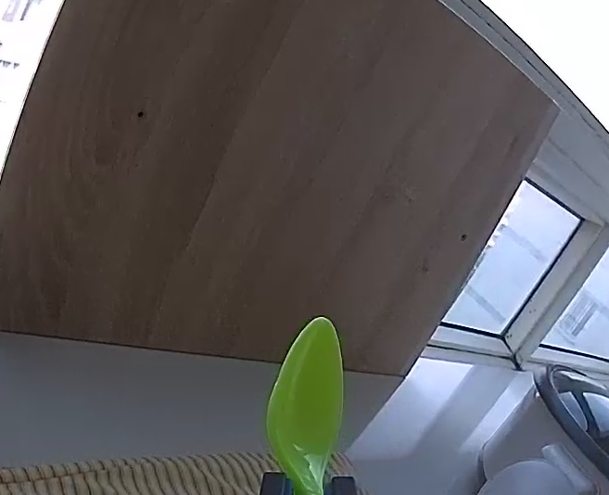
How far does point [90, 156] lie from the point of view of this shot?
41.4cm.
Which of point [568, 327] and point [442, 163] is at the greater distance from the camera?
Point [568, 327].
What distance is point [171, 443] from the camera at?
42.2cm.
